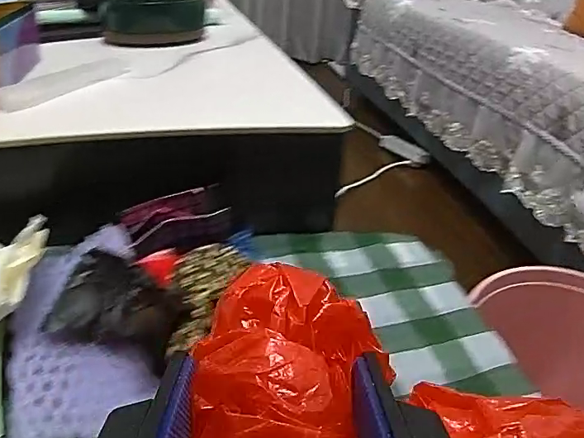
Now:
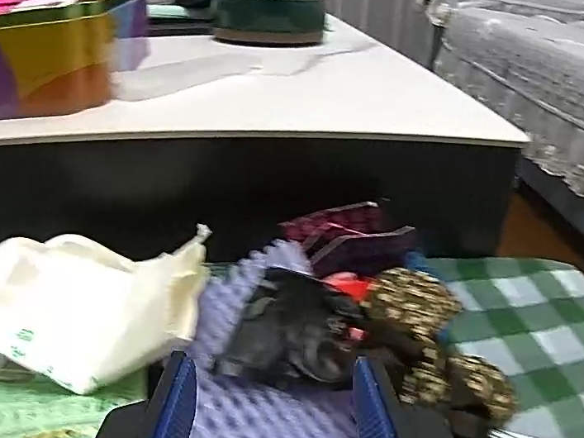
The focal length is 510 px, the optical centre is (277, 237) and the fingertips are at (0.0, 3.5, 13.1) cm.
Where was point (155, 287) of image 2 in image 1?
out of view
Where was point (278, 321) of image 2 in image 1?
[96, 290]
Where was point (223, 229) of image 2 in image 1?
[81, 217]
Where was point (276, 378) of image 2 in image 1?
[93, 334]
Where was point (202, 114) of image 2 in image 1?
[62, 120]
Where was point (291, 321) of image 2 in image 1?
[106, 290]
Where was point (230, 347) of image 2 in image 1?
[55, 310]
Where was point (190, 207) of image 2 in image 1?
[57, 198]
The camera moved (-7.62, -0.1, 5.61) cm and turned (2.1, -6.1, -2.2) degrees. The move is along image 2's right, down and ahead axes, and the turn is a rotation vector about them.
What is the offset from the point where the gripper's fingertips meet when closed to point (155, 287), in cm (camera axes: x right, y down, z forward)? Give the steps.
In image 1: out of view, so can't triangulate
Depth by eye ≈ 20.8 cm
Right of the camera = (x − centre x) × depth ÷ focal length = (155 − 277) × 20.8 ÷ 510 = -5.0 cm
Down from the camera = (y − centre y) × depth ÷ focal length = (287 − 237) × 20.8 ÷ 510 = 2.0 cm
Offset = (right, down, depth) − fingertips = (-5.0, 2.0, 20.8) − (0.0, 3.5, 13.1) = (-5.0, -1.5, 7.7) cm
Would the fingertips close on that exact spot? no
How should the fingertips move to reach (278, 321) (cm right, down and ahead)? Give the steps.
In image 1: (96, 290)
Lens distortion: too large to triangulate
Depth by eye ≈ 22.5 cm
Right of the camera = (x − centre x) × depth ÷ focal length = (278 − 277) × 22.5 ÷ 510 = 0.0 cm
Down from the camera = (y − centre y) × depth ÷ focal length = (321 − 237) × 22.5 ÷ 510 = 3.7 cm
Offset = (right, down, depth) − fingertips = (0.0, 3.7, 22.5) − (0.0, 3.5, 13.1) = (0.0, 0.2, 9.4) cm
Would the fingertips close on that exact spot? no
